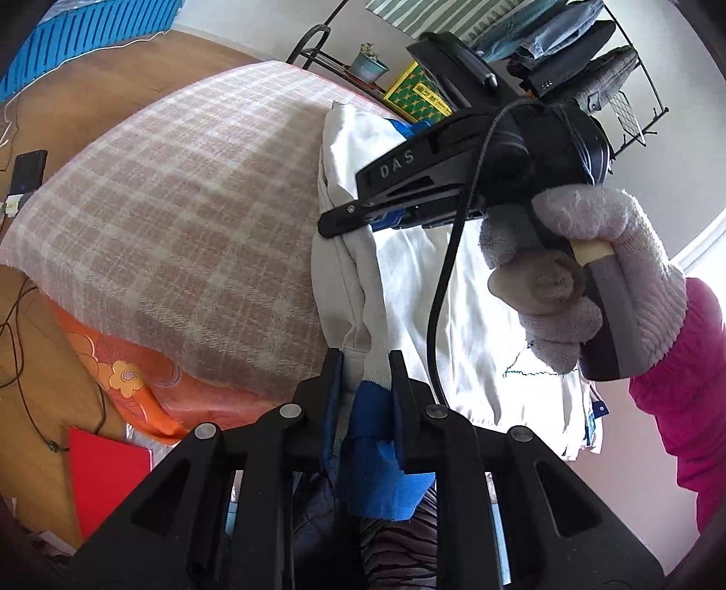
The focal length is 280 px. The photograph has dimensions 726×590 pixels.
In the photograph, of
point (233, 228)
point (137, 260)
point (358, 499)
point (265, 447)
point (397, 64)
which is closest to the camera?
point (265, 447)

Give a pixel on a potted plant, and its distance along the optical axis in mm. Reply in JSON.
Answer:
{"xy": [368, 64], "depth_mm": 857}

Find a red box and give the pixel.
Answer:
[109,477]

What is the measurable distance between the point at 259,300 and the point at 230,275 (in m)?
0.027

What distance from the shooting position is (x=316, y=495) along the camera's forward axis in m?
0.330

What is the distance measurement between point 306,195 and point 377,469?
0.767 ft

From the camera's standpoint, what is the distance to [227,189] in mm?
210

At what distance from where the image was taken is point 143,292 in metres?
0.134

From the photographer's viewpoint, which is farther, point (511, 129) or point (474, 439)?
point (511, 129)

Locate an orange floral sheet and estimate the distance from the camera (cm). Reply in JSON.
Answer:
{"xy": [150, 386], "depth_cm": 24.6}

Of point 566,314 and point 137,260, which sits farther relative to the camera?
point 137,260

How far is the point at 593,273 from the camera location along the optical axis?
99 mm

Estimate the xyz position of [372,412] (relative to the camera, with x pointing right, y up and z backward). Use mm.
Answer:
(4, -49, -105)

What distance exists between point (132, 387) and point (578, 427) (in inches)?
27.86

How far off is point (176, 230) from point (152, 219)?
0.023 metres

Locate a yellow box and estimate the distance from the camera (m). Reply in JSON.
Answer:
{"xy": [415, 93], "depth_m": 0.906}

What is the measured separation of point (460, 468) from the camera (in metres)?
0.053

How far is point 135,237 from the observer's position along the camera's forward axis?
14.6 cm

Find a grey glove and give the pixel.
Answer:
(652, 291)

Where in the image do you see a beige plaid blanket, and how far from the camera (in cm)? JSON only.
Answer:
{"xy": [182, 204], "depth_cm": 17.9}

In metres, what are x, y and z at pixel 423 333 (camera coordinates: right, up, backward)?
(0.049, -0.037, -0.227)

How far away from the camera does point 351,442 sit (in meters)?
0.098

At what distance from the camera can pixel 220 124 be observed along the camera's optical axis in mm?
250
